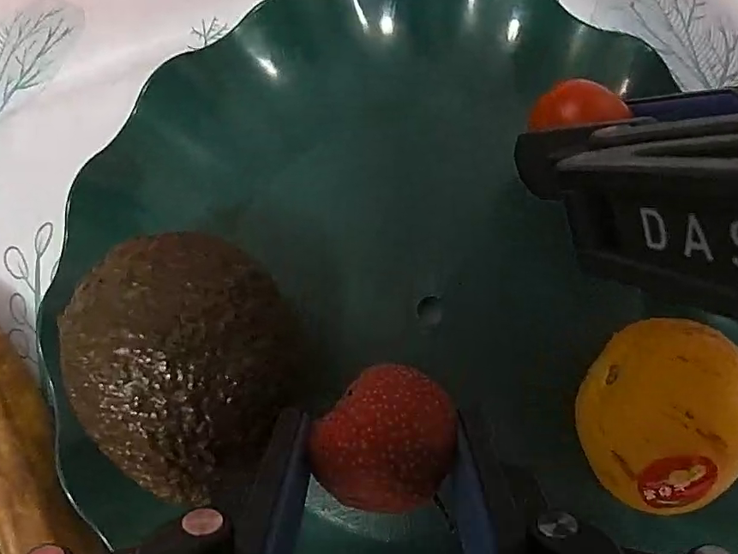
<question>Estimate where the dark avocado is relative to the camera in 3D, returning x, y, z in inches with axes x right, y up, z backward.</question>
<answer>(-1.6, -0.4, -4.2)</answer>
